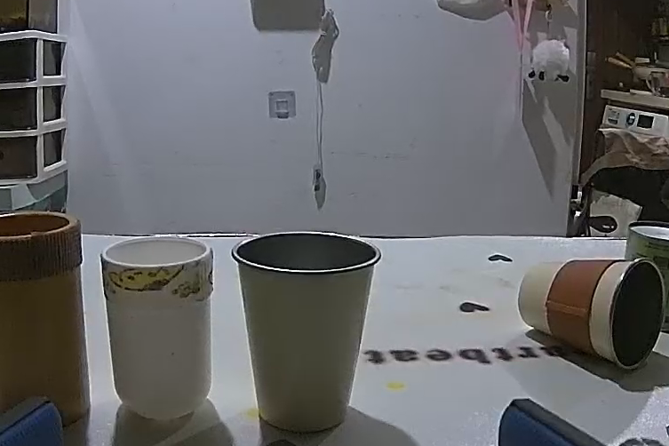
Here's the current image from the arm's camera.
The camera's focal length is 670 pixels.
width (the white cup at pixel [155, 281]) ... 5.9 cm
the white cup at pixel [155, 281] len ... 11.0 cm
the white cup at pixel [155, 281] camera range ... 35.3 cm
